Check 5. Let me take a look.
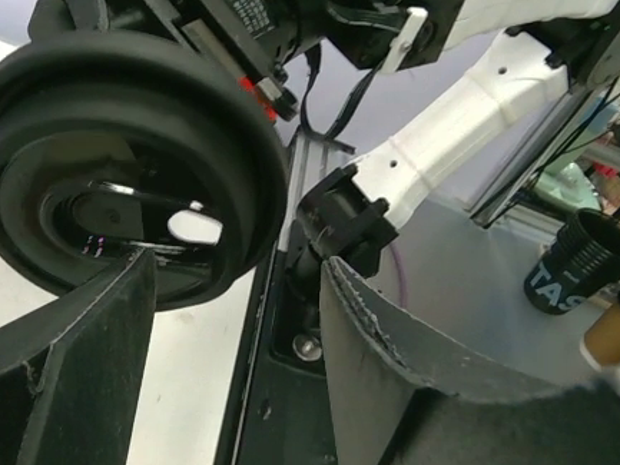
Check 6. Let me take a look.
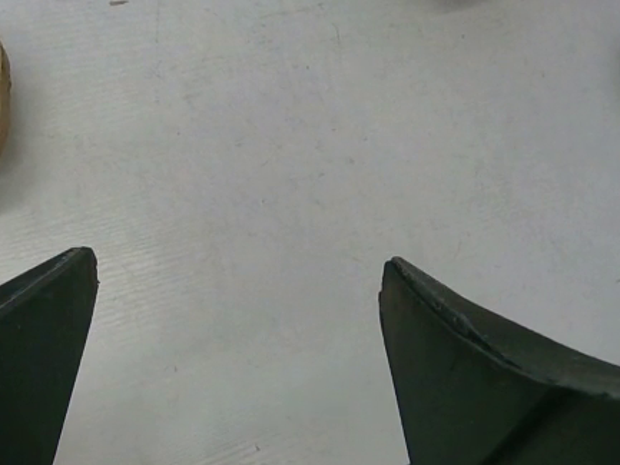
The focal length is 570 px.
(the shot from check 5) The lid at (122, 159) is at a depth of 133 mm.
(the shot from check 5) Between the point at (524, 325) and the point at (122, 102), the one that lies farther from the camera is the point at (524, 325).
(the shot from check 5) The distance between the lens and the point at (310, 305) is 582 mm.
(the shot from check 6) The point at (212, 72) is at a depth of 377 mm.
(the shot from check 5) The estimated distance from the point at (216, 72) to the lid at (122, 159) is 31 mm.
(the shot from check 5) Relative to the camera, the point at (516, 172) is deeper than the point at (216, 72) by 691 mm.
